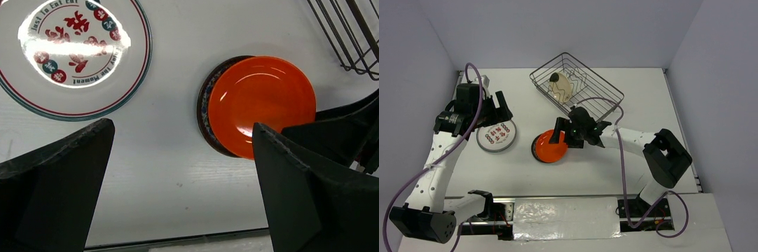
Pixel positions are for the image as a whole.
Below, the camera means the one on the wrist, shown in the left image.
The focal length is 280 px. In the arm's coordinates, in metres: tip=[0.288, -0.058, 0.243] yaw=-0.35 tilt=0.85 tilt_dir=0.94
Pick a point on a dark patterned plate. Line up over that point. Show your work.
Dark patterned plate: at (203, 110)
Spot straight below the gripper: (135, 96)
Offset right in the picture ≈ 0.092 m
Offset up in the picture ≈ -0.020 m
Picture right, in the arm's axes = (cos(yaw), sin(yaw)) = (cos(-0.35), sin(-0.35)) = (0.939, -0.343)
Picture up, in the arm's axes = (-sin(yaw), cos(yaw)) = (0.343, 0.939)
Move = offset right × picture right + offset up × picture up = 0.092 × (0.939, -0.343) + (-0.020) × (0.343, 0.939) = (0.080, -0.050) m
Goal = tip + move = (0.288, -0.058) + (0.080, -0.050) = (0.368, -0.108) m
Distance to move = √(0.080² + (-0.050)²) = 0.094 m
Lined up before the move (within 0.02 m)? 0.094 ≥ 0.02, so no
